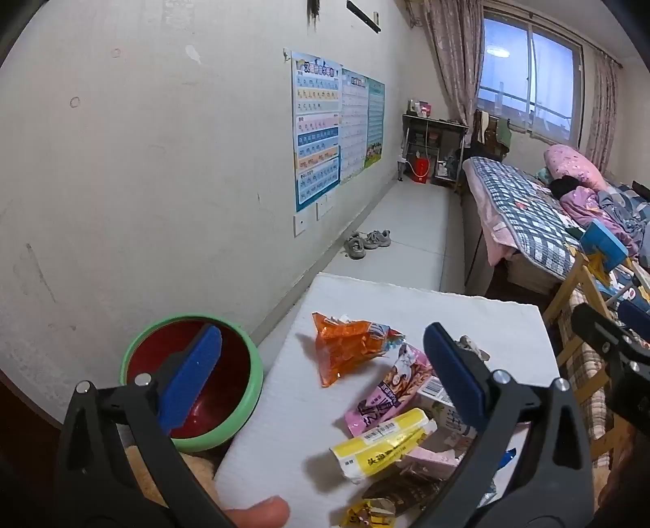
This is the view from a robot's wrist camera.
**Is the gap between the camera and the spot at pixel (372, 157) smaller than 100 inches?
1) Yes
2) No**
1

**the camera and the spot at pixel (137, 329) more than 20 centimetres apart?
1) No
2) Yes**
2

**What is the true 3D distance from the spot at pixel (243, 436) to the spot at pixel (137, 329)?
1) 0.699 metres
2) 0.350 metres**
2

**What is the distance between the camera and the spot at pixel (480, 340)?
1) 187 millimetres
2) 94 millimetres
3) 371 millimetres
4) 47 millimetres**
3

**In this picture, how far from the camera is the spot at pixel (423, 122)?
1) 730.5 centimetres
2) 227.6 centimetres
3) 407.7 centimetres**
2

